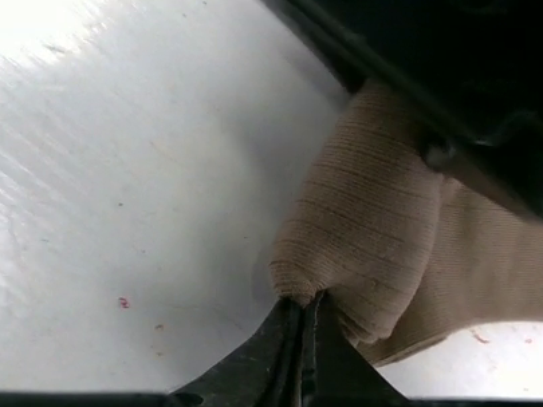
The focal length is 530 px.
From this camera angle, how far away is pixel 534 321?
17.8cm

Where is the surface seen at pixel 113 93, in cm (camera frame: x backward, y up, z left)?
(-14.3, 2.8, 4.1)

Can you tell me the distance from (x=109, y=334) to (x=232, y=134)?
0.06 metres

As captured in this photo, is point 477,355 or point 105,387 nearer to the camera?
point 105,387

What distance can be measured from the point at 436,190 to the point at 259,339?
0.07 metres

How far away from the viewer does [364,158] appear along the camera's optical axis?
0.434 ft

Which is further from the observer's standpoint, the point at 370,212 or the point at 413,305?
the point at 413,305

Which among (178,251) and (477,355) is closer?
(178,251)

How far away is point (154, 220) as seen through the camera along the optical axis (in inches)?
5.71

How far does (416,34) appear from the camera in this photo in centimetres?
5.9

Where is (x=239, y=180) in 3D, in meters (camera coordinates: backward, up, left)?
(-0.151, 0.006, 0.009)

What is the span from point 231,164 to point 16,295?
0.06m

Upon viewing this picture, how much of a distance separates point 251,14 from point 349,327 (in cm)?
9.1

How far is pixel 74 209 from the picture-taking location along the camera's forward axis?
0.460ft

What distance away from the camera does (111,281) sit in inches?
5.60

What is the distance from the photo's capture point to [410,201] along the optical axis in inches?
5.25

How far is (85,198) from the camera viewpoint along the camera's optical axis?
141 millimetres

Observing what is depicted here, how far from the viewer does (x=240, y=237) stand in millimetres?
151

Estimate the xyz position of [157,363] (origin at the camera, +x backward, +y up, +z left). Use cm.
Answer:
(-14.5, -4.4, 3.1)

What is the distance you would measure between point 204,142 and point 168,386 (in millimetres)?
68
